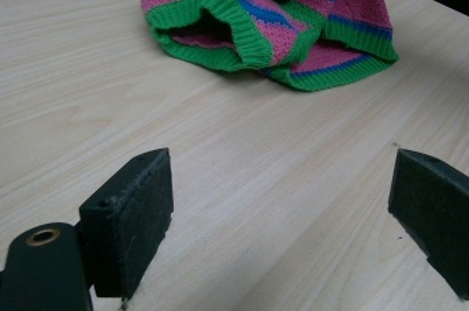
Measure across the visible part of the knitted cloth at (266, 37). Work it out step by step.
Actual size ≈ 20.9 cm
Endpoints: (155, 37), (391, 37)
Size in pixels = 391 - 155 = 236 px
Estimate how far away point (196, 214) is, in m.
0.15
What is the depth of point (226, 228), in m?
0.15
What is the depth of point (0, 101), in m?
0.18
